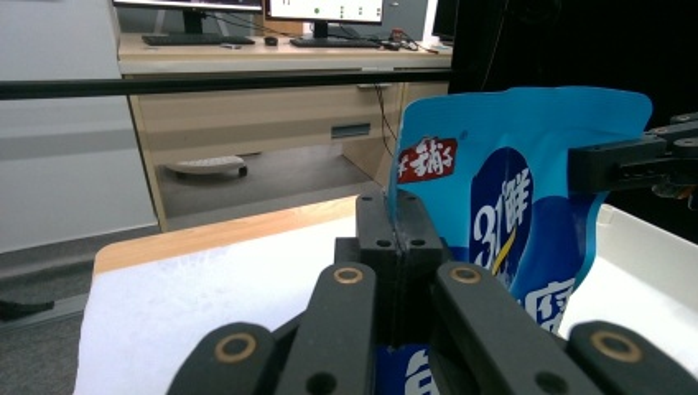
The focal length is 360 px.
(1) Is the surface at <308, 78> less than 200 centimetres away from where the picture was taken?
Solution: Yes
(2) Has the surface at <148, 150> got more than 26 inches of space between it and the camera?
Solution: Yes
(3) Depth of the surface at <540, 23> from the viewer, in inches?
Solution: It's roughly 56 inches from the lens.
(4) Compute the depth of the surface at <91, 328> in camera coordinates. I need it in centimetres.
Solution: That's 37 centimetres.
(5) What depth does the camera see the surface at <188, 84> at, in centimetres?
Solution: Close to 103 centimetres.
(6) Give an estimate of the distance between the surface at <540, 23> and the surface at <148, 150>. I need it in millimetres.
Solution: Estimated: 1620 millimetres.
